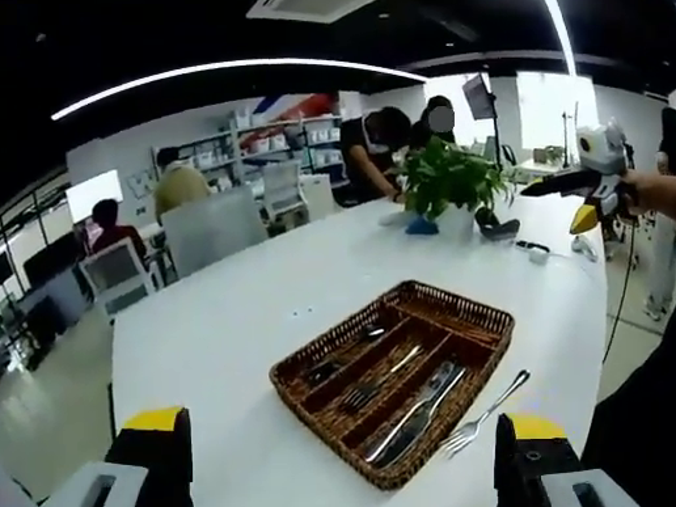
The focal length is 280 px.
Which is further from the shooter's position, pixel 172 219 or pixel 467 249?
pixel 172 219

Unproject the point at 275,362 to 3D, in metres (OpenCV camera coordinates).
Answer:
(-0.116, 0.198, 0.473)

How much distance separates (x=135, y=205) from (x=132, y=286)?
2.992m

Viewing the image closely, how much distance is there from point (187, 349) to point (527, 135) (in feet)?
18.585

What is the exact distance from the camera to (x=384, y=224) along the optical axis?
3.561 feet

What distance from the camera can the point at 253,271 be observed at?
0.873 meters

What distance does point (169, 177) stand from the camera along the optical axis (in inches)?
68.75

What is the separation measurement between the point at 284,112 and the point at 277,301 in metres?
5.078

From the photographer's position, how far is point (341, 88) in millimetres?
5268

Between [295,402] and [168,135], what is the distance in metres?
4.855

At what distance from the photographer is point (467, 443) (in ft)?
0.869

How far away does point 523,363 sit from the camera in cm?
35.8

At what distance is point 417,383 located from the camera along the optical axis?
359 millimetres

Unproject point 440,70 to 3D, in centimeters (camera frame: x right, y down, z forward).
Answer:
(203.3, -382.1, 446.9)

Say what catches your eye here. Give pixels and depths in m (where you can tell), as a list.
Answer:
- potted green plant (450, 184): 0.750 m
- brown wicker cutlery tray (305, 392)
- white table (240, 321): 0.614 m

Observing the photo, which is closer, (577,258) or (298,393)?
(298,393)

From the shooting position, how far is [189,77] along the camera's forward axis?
10.365 feet

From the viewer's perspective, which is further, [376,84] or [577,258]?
[376,84]
